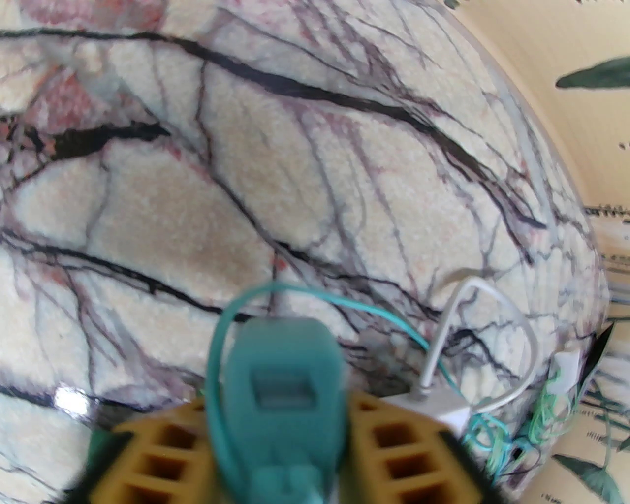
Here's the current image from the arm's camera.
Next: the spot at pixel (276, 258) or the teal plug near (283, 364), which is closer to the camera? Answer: The teal plug near (283, 364).
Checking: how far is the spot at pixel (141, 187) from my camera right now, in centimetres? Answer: ~11.9 centimetres.
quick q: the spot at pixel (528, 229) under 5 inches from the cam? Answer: No.
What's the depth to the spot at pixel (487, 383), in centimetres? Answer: ~21.9 centimetres.
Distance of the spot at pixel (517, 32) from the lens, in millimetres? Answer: ~168 millimetres.
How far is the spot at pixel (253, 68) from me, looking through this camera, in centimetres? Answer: ~13.0 centimetres.
